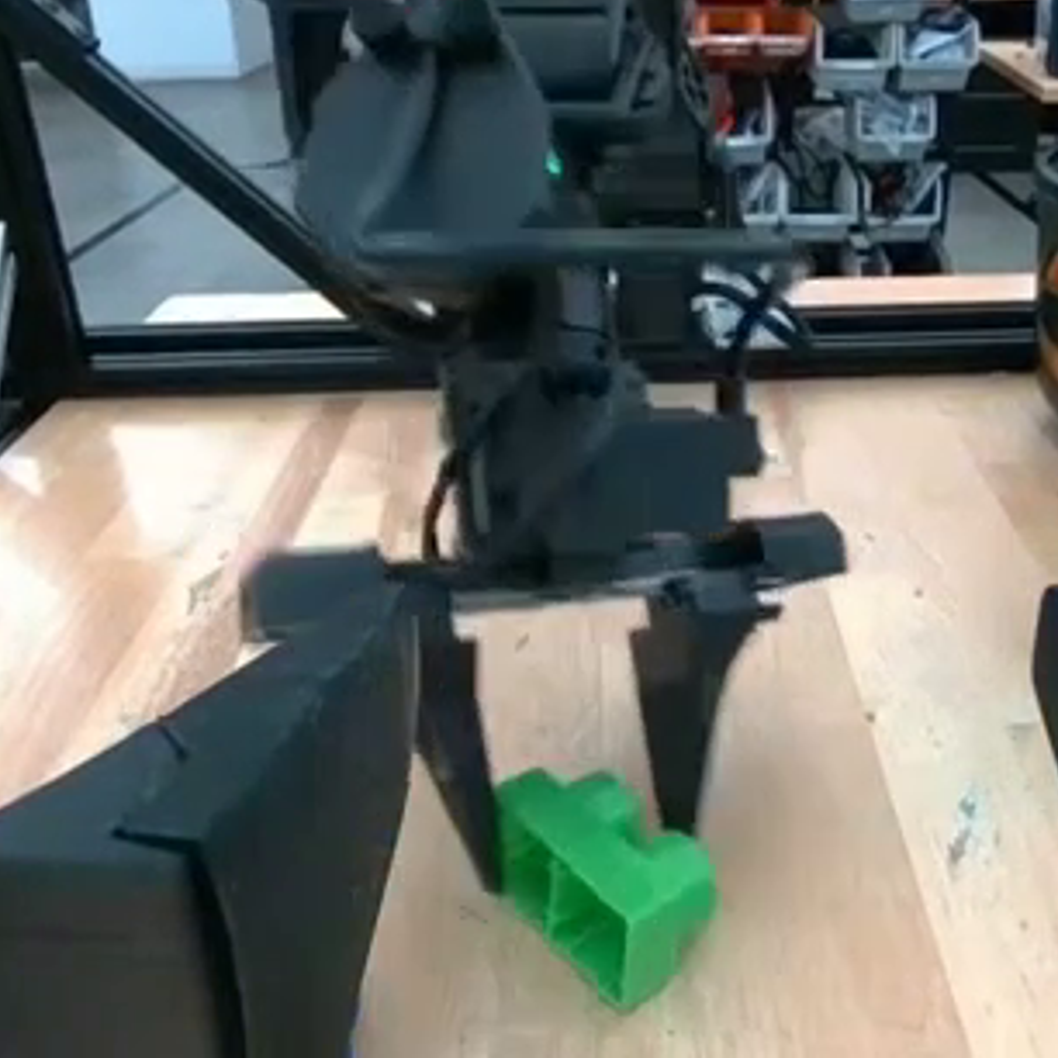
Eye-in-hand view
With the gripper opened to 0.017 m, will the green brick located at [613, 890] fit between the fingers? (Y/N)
N
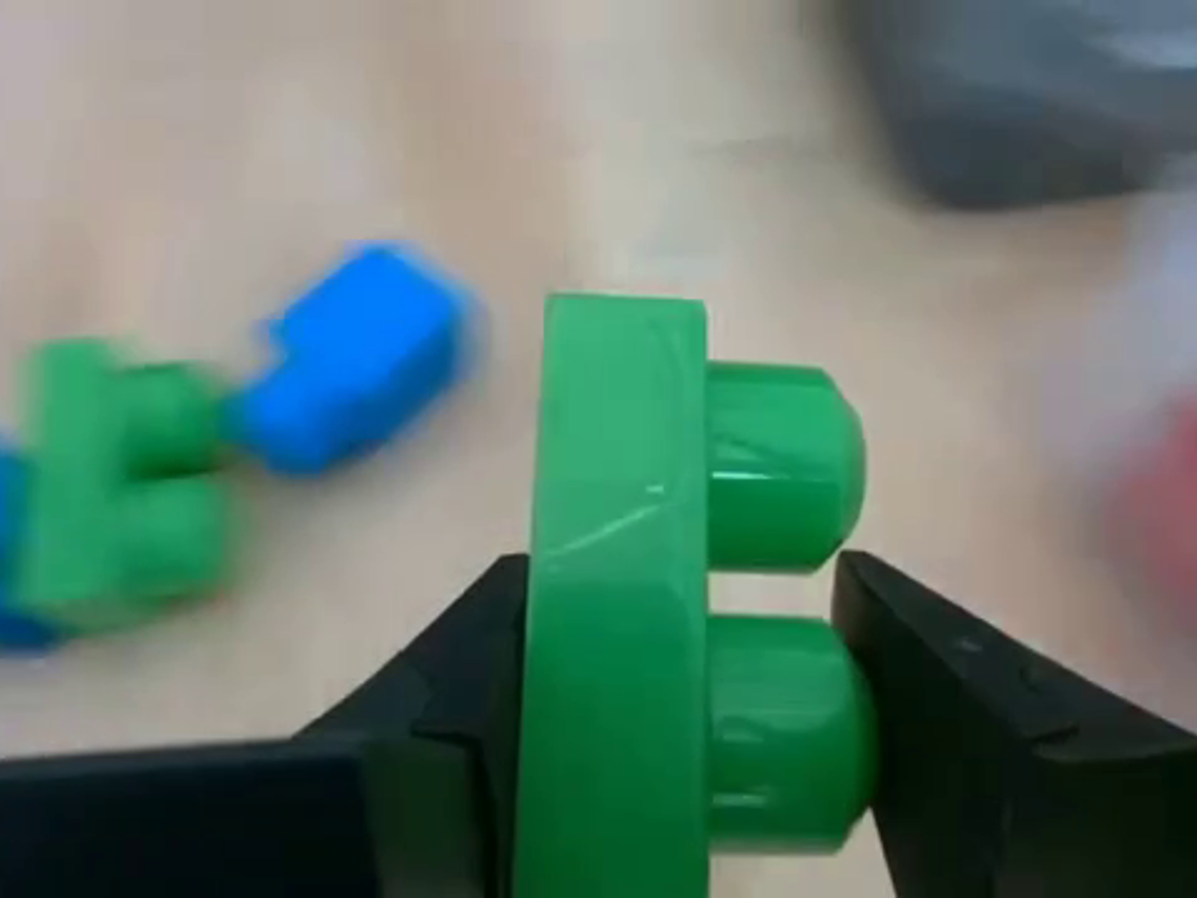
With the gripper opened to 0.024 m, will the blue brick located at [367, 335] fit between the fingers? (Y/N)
N
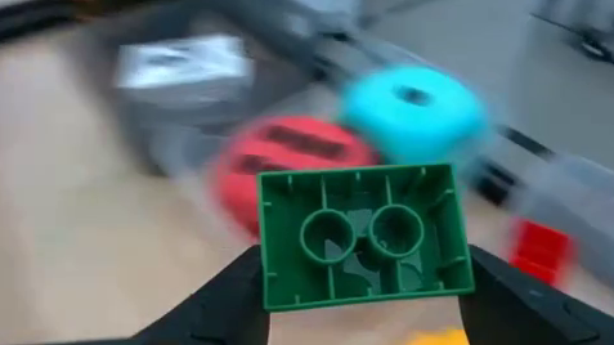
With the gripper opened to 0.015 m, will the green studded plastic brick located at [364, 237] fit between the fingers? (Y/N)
N
